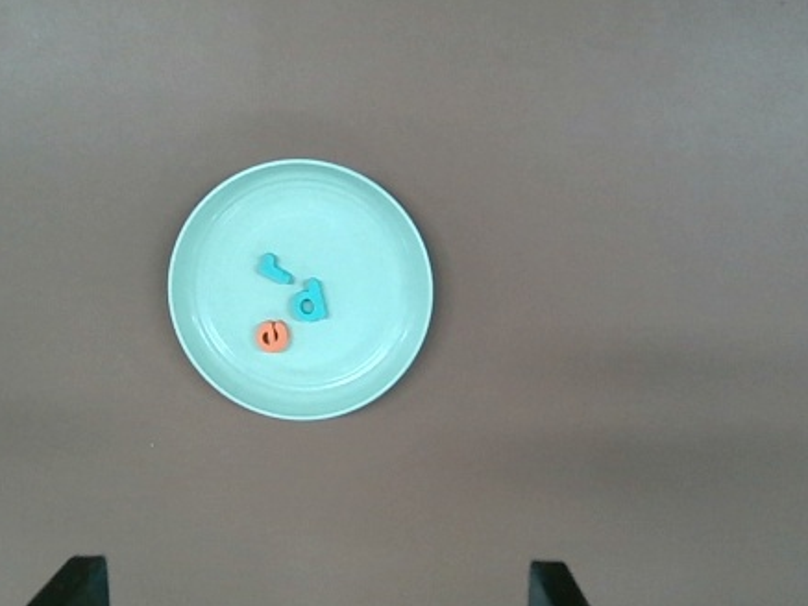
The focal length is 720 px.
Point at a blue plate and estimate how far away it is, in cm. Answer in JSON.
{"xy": [317, 226], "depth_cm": 54.6}
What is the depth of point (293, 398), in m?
0.568
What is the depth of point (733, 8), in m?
0.516
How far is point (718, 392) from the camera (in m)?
0.574
